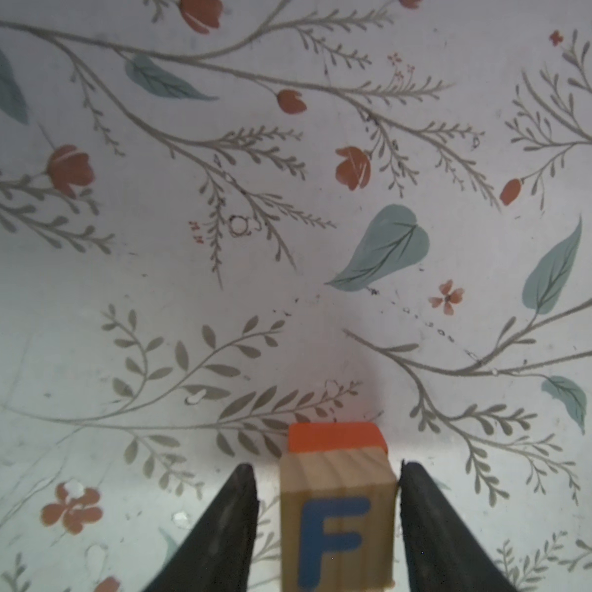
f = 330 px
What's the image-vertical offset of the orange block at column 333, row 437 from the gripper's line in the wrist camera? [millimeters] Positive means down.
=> -5
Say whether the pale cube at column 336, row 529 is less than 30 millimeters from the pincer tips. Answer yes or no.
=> Yes.
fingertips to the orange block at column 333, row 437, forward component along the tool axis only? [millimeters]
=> 11
